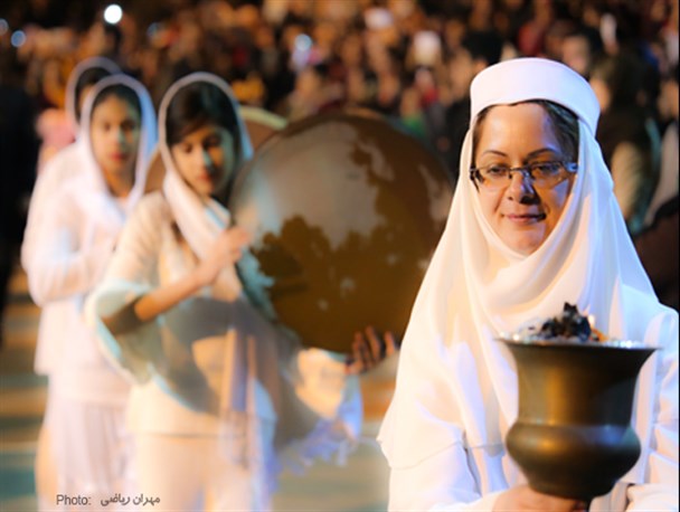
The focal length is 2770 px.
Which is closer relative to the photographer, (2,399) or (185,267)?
(185,267)

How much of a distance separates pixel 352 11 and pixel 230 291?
16343 millimetres

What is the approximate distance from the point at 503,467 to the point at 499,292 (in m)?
0.33

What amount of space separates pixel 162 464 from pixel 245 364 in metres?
0.76

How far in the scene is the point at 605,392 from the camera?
4055 millimetres

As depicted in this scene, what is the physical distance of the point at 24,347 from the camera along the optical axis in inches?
636

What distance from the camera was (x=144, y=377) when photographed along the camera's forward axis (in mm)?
9817

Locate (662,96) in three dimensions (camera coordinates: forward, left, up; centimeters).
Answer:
(1354, -158, 78)

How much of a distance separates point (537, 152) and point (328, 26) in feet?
65.7

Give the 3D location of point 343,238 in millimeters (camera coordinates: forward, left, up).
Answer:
(9163, -13, 57)

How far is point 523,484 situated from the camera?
4482 millimetres

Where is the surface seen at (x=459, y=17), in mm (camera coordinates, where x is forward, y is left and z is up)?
(21231, -912, 1828)

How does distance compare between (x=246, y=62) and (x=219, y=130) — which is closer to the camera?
(x=219, y=130)

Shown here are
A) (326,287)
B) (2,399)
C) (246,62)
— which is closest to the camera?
(326,287)

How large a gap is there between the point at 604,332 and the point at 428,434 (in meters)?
0.40

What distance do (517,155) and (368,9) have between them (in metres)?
20.8

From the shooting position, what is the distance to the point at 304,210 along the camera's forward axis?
929 cm

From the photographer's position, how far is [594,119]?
5112 millimetres

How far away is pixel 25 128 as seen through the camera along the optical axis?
1563cm

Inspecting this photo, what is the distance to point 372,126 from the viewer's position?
9.03 meters

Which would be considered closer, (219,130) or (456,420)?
(456,420)

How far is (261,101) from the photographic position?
1881 centimetres

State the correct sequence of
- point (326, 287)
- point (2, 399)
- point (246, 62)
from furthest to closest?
point (246, 62), point (2, 399), point (326, 287)
